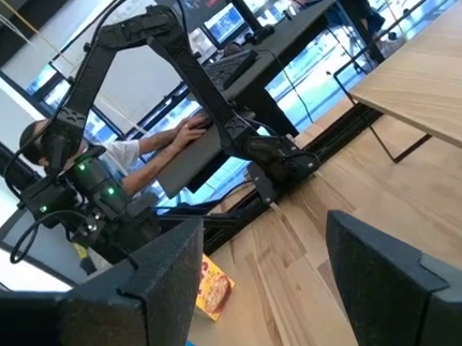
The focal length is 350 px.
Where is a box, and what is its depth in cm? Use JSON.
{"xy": [215, 287], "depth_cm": 58.0}
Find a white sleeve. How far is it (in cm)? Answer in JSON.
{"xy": [122, 149], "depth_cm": 157.0}
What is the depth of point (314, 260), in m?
0.521
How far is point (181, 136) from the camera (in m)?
1.257
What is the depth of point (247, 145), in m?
0.668
